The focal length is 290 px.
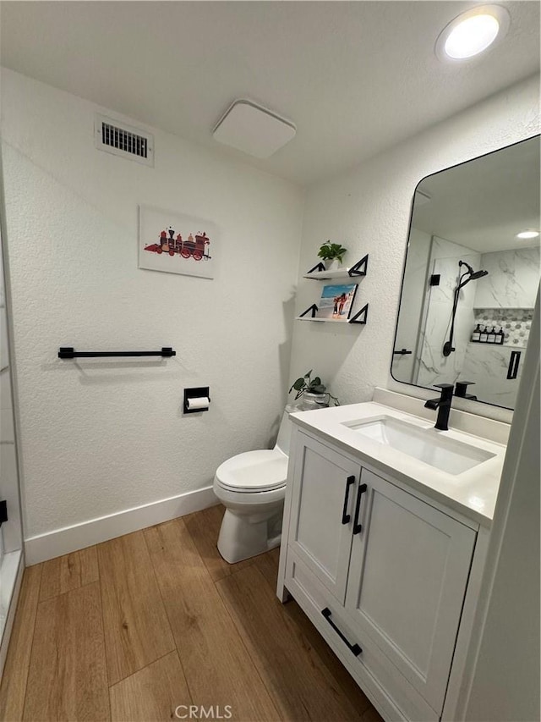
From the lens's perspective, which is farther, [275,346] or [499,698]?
[275,346]

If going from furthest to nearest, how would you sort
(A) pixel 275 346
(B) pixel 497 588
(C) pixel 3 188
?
(A) pixel 275 346 → (C) pixel 3 188 → (B) pixel 497 588

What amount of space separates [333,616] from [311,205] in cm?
221

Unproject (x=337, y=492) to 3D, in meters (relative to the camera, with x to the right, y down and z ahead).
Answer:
(0.24, 0.47, 1.06)

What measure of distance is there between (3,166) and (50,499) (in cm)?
154

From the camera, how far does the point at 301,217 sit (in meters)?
2.06

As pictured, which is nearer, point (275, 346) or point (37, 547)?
point (37, 547)

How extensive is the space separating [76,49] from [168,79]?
0.32 m

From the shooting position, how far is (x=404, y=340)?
1482mm

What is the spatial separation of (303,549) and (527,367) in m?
1.11

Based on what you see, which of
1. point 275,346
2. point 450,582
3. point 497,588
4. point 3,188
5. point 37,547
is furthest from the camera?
point 275,346

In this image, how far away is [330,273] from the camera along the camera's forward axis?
174 cm

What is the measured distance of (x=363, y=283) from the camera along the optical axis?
1.67 meters

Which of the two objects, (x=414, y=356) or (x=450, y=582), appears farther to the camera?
(x=414, y=356)

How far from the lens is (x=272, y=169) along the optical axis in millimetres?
1829

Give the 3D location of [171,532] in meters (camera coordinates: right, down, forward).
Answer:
(-0.60, 1.03, 1.77)

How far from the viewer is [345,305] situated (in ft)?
5.69

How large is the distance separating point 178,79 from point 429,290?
1392 millimetres

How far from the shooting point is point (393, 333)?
1531mm

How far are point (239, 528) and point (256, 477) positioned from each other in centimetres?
29

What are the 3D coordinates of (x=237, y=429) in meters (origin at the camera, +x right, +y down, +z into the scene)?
(-0.23, 0.48, 2.05)

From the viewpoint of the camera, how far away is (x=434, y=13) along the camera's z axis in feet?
2.88

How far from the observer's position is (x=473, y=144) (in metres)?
1.22
